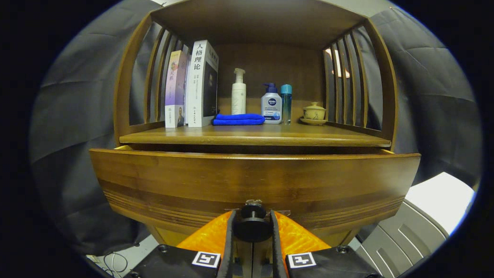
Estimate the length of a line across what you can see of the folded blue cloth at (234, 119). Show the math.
Physical span ≈ 13.1 cm
Edges: (213, 119), (264, 119)
Apparent span = 264 - 213 = 51 px
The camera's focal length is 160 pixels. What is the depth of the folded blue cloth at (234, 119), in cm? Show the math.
Distance = focal length * physical span / apparent span = 160 * 13.1 / 51 = 41.1 cm
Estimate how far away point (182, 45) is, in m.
0.380
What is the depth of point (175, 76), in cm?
30.2
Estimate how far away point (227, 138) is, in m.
0.213
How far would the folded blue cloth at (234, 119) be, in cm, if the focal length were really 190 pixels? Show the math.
Distance = focal length * physical span / apparent span = 190 * 13.1 / 51 = 48.8 cm
